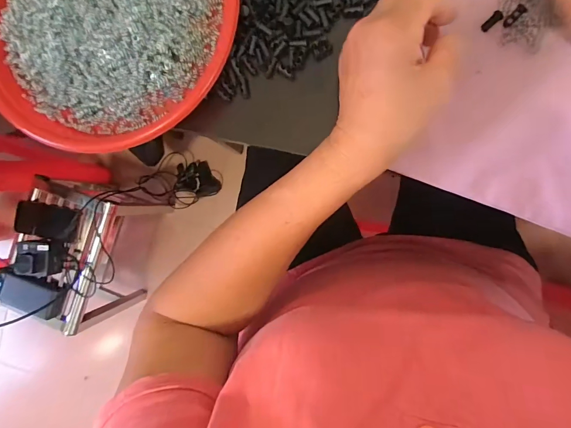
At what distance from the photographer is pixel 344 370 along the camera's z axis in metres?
0.223

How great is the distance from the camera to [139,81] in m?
0.302

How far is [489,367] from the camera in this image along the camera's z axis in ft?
0.709

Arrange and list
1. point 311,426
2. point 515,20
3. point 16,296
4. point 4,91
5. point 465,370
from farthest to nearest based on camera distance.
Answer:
point 16,296 → point 4,91 → point 515,20 → point 465,370 → point 311,426

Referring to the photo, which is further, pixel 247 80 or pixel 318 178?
pixel 247 80

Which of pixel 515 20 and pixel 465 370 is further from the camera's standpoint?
pixel 515 20

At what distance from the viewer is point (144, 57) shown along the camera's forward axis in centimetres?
29.6

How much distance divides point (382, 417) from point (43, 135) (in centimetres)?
33.8

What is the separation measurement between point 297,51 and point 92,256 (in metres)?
0.719

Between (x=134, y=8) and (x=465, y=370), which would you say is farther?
(x=134, y=8)

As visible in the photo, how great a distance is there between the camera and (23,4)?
31.0 centimetres

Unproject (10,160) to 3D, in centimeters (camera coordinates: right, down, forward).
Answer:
(-70.1, -13.9, 90.8)

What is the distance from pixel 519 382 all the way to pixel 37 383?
5.825ft

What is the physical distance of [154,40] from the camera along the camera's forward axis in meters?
0.294

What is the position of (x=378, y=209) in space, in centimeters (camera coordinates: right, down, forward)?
(15.4, -0.8, 57.7)

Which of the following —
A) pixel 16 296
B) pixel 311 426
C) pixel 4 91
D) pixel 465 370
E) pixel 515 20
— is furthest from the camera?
pixel 16 296

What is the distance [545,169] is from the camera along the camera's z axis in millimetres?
268

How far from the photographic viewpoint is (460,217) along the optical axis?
55.8 cm

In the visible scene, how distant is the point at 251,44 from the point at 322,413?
27.9cm

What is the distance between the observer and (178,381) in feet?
0.824

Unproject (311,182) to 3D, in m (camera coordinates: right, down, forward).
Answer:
(0.020, -0.023, 0.254)

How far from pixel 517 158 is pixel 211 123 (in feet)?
0.817

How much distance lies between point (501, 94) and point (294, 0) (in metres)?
0.182
